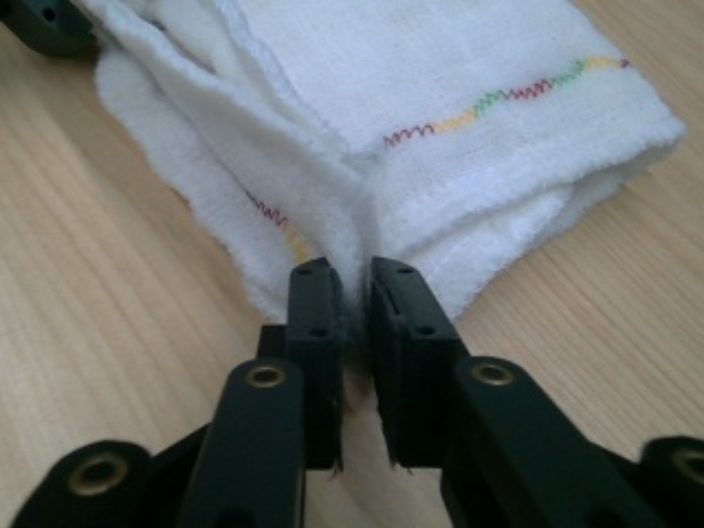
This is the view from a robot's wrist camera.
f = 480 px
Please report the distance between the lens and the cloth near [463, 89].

132 mm

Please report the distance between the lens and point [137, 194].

126 mm

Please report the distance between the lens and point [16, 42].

141 mm

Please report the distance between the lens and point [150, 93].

124 mm

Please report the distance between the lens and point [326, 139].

103 mm

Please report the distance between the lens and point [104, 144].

131 mm

